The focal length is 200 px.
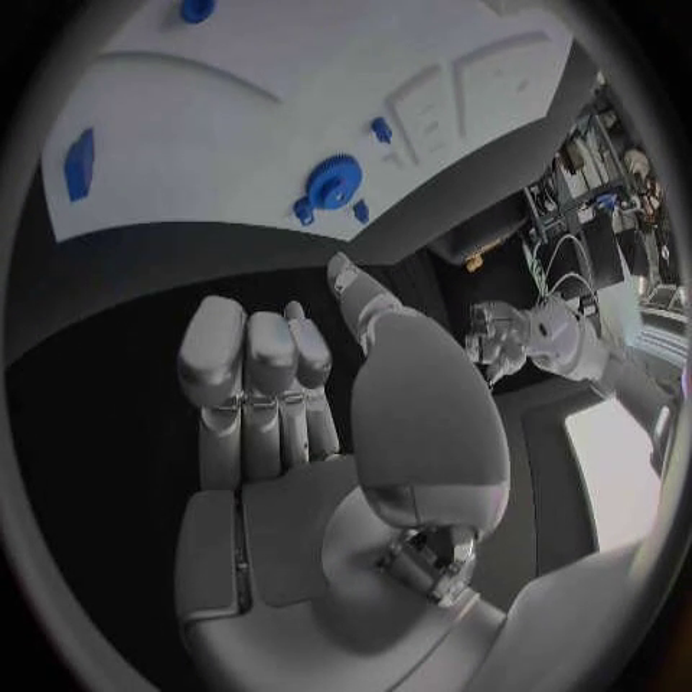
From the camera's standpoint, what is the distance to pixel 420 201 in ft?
0.99

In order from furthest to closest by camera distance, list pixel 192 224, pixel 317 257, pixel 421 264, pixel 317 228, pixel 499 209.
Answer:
pixel 421 264, pixel 499 209, pixel 317 257, pixel 317 228, pixel 192 224

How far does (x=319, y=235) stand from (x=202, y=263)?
0.17m

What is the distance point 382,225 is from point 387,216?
29 mm

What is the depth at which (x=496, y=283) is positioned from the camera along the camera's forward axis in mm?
2201

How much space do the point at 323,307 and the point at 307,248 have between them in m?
0.51

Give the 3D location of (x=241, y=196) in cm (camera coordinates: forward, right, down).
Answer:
(13.9, -8.7, -10.4)

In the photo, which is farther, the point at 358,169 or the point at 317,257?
the point at 317,257

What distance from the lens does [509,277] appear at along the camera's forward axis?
2.05 metres

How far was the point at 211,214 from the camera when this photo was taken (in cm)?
13.5

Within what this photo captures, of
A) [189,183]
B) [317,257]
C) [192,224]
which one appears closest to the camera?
[189,183]

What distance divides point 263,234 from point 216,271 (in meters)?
0.08

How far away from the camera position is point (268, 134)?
0.10 meters

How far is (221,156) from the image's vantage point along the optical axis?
95mm

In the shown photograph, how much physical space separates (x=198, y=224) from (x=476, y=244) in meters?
1.46

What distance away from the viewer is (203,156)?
8.7 cm

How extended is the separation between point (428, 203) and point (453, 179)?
2.70 inches

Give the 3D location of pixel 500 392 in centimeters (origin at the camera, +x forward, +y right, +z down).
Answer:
(240.1, 248.8, 59.0)

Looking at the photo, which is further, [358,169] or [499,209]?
[499,209]

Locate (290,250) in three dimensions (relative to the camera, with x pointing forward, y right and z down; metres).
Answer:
(0.281, -0.077, -0.118)

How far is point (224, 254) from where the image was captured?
0.20 m

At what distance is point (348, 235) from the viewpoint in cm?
31.3
